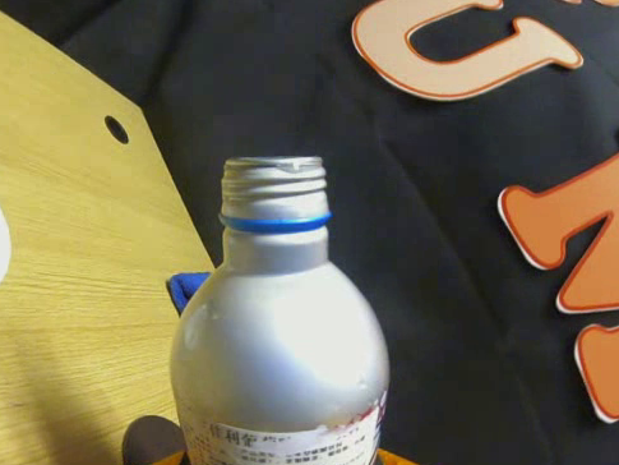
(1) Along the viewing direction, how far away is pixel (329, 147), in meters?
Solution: About 0.518 m from the camera.
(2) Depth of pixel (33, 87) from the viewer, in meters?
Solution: Its depth is about 0.368 m.
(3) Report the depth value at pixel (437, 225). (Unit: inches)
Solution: Depth: 17.5 in.
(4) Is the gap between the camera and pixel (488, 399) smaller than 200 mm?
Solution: nope
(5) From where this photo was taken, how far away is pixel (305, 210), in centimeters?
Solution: Roughly 8.4 cm from the viewpoint.
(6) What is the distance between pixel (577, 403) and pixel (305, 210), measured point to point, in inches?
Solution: Roughly 18.3 in in a straight line.
